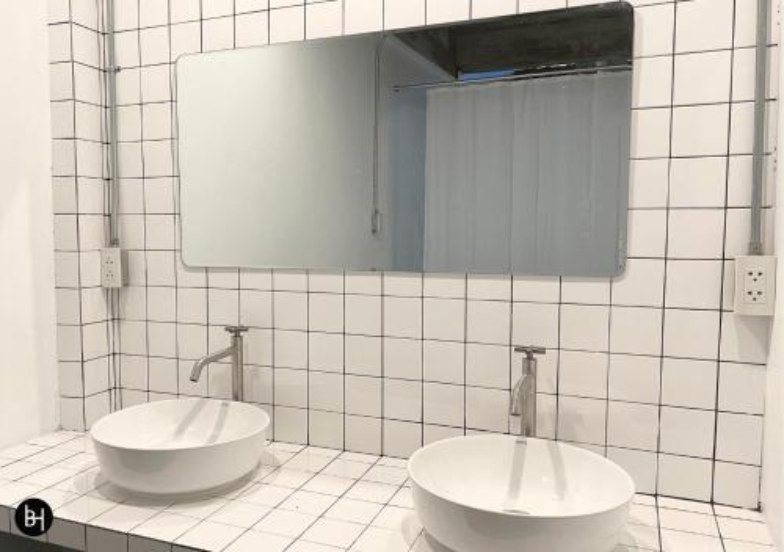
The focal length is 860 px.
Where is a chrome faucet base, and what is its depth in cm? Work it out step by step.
Position in the image: (526, 391)
Edges: (522, 436), (529, 345)
Apparent size = √((529 − 522)² + (436 − 345)²) = 91 px
Physical size ≈ 20.3 cm
Depth = focal length × physical size ÷ apparent size = 860 × 20.3 ÷ 91 = 191.8 cm
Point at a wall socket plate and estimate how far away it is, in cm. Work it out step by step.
Position in the image: (756, 286)
Edges: (754, 315), (756, 256)
Apparent size = √((756 − 754)² + (315 − 256)²) = 59 px
Physical size ≈ 12.3 cm
Depth = focal length × physical size ÷ apparent size = 860 × 12.3 ÷ 59 = 179.3 cm
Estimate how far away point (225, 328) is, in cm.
220.9
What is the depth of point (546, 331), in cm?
196.9
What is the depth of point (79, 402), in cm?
230.9
